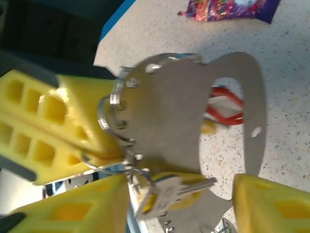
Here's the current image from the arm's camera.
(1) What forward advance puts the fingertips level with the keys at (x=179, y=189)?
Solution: around 0.7 centimetres
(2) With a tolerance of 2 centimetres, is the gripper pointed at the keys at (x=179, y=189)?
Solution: yes
